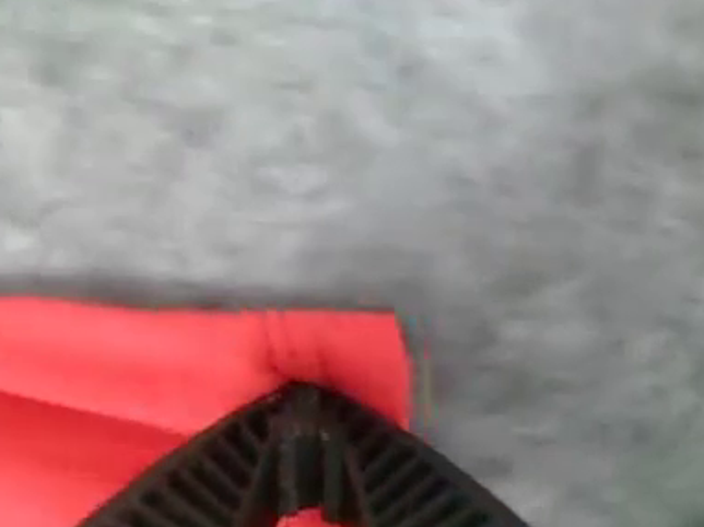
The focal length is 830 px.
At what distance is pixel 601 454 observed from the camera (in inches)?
4.66

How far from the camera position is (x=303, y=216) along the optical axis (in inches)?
4.25

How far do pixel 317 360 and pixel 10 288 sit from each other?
4.1 cm

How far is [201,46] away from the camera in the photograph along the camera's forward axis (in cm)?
10.2

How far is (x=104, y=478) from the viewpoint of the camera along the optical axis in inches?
4.49

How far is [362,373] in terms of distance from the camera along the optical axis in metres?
0.112

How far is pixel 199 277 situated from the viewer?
0.110m

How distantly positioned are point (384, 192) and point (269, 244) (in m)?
0.016

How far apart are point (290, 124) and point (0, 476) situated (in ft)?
0.200

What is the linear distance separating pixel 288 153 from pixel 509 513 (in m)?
0.052

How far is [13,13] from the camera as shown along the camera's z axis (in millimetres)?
100

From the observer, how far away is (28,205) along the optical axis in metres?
0.106

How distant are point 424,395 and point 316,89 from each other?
0.044 metres

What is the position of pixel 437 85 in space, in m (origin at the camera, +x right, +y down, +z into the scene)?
(0.011, -0.022, 0.104)

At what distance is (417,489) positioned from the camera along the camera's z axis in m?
0.102

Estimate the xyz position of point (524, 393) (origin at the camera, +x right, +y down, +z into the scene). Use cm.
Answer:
(2.4, 1.8, 11.5)

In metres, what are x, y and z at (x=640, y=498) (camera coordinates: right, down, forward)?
(0.042, 0.035, 0.121)
